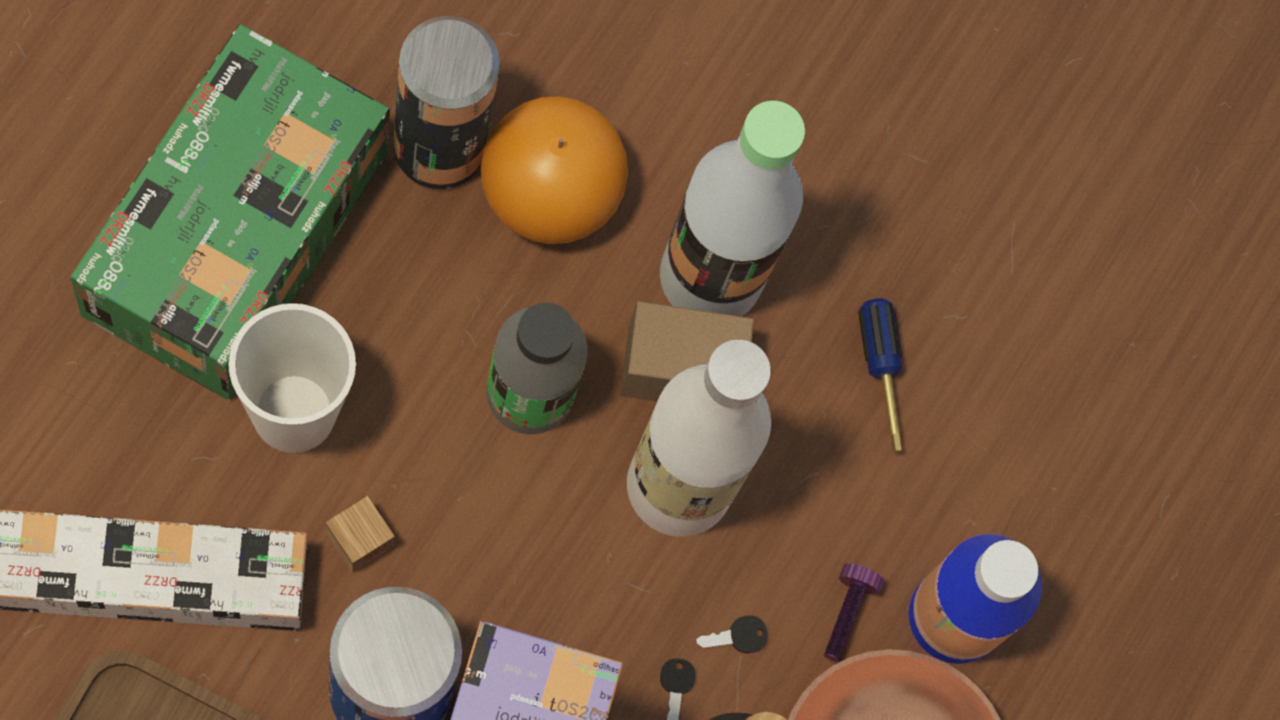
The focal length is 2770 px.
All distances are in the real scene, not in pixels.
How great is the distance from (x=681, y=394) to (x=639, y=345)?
0.132m

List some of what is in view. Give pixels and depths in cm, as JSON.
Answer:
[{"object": "can", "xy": [444, 101], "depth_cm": 146.2}]

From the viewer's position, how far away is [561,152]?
4.992 ft

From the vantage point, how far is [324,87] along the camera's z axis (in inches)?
59.88

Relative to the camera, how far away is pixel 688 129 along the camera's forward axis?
5.301 ft

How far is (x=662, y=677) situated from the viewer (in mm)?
1519

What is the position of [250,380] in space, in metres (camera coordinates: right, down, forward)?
(-0.211, 0.011, 1.500)

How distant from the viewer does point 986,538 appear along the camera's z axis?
146.8cm

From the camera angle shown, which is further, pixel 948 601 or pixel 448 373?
pixel 448 373

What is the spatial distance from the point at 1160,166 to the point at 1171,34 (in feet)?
0.282

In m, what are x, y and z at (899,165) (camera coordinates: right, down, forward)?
(0.152, -0.114, 1.624)

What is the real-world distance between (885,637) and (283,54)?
1.521ft

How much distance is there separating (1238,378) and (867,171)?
24.7 cm

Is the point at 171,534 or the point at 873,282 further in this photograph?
the point at 873,282

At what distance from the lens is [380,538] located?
1.500 meters

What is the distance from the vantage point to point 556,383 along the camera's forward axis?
4.823ft

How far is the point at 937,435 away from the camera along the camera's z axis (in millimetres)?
1579
